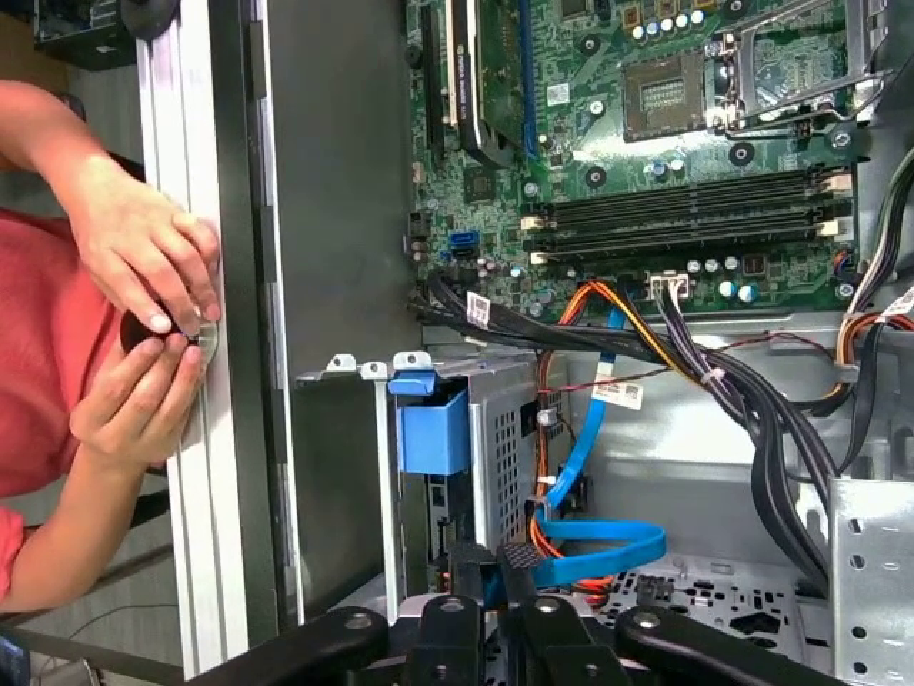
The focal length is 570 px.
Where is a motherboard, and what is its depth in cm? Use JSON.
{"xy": [639, 143], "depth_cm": 31.3}
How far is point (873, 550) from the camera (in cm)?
15.4
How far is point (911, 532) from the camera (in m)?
0.15
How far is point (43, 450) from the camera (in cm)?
66.8
